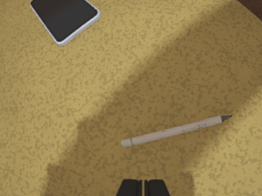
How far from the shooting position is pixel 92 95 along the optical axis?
0.215 metres

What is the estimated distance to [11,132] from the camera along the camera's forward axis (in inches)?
8.74

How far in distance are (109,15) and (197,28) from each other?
11.3 cm

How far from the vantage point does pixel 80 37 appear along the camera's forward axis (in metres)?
0.250

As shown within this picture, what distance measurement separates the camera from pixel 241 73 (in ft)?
0.623

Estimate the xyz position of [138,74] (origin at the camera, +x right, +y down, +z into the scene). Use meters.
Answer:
(0.007, -0.024, 0.213)

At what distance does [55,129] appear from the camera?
210 mm

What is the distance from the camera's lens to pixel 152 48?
22.1cm

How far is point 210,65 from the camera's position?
0.200m

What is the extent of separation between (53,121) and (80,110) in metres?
0.034

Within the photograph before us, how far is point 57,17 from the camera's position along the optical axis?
0.866ft

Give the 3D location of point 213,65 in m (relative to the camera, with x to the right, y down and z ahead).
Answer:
(0.084, -0.034, 0.200)
